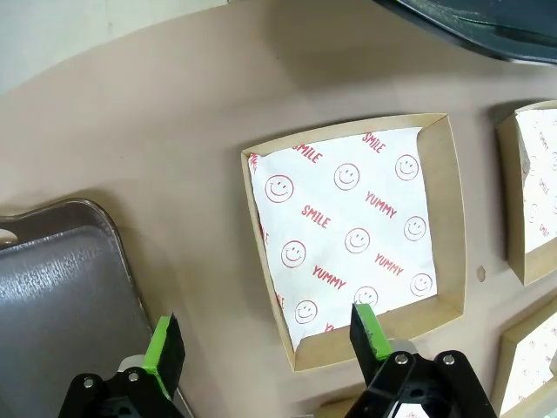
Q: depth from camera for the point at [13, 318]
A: 19.7 centimetres.
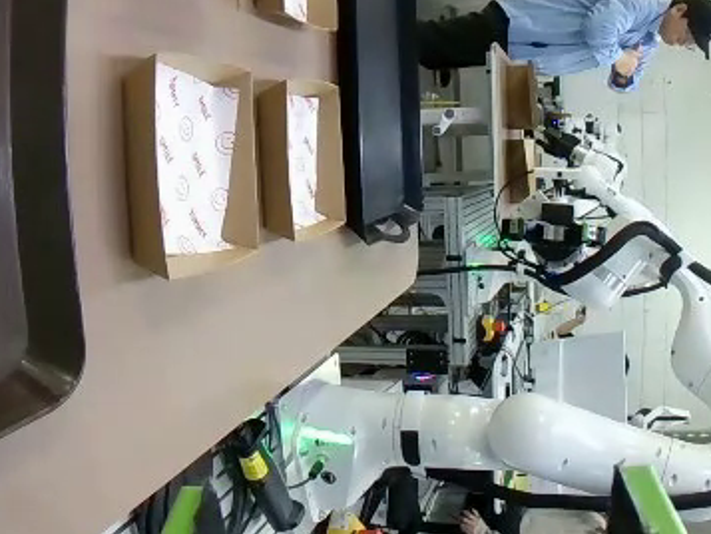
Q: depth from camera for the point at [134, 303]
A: 46.8 centimetres.
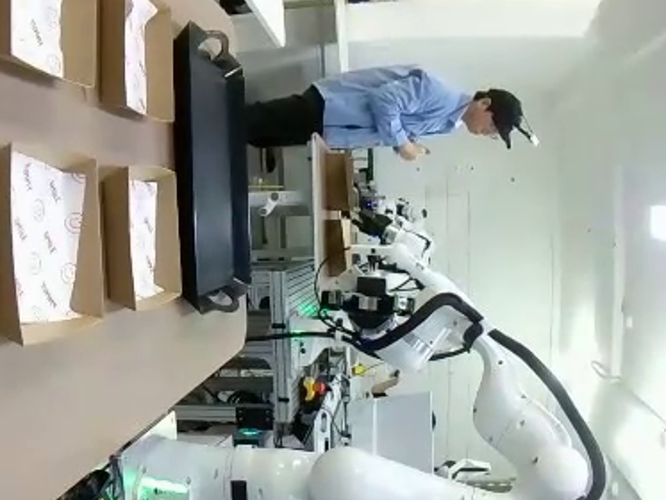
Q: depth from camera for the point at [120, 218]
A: 61.0 centimetres.
